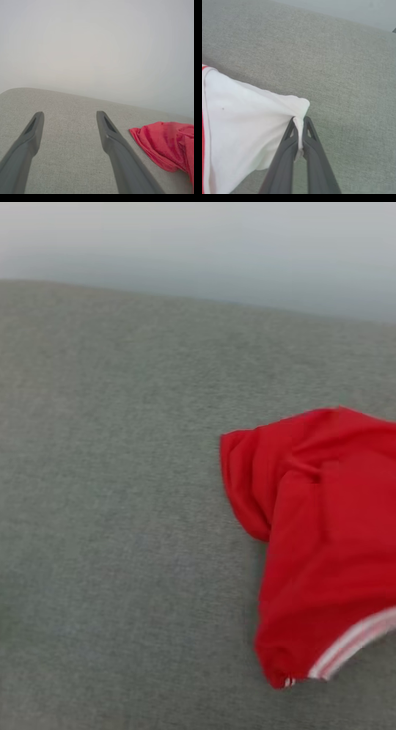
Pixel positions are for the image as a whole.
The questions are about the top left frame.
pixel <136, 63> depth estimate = 59.3cm
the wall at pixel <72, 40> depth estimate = 50.6cm
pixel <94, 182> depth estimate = 23.4cm
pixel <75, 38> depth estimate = 50.5cm
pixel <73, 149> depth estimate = 27.5cm
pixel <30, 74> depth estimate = 55.9cm
